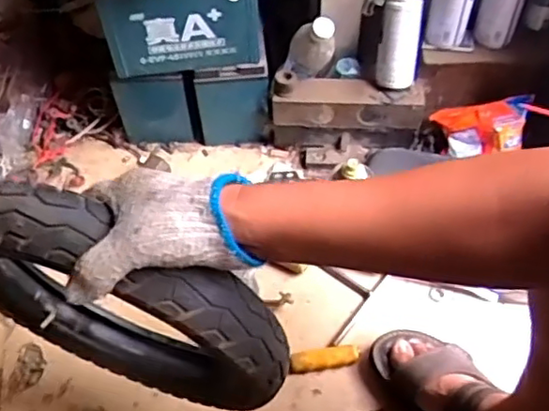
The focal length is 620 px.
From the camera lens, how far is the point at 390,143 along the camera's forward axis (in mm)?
1079

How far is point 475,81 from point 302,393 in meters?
0.594

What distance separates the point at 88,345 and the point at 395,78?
2.039 ft

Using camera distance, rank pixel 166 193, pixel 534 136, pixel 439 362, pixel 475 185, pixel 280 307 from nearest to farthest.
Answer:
pixel 475 185
pixel 166 193
pixel 439 362
pixel 280 307
pixel 534 136

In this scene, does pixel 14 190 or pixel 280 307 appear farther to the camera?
pixel 280 307

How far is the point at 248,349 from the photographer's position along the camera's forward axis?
1.661 feet

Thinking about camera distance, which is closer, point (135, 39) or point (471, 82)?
point (135, 39)

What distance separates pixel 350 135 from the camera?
3.508ft

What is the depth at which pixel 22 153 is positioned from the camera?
1.096 meters

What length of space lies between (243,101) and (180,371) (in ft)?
2.080

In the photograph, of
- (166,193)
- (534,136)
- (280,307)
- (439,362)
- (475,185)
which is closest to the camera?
(475,185)

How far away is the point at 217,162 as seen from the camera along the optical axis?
1.107m

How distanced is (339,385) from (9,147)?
692mm

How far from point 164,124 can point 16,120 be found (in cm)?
24.8

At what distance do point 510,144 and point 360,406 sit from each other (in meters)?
0.503

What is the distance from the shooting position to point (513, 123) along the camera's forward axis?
3.360ft

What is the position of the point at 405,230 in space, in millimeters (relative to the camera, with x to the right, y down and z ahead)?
(88, 17, 416)

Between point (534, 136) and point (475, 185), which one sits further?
point (534, 136)

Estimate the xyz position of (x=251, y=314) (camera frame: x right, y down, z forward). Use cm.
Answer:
(-1.8, 8.9, 50.1)

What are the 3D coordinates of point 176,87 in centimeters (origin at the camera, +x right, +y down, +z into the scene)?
(-16.0, -19.2, 102.1)

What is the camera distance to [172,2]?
87.2 centimetres

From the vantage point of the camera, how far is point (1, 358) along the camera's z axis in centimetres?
88.1

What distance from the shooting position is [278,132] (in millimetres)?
1077
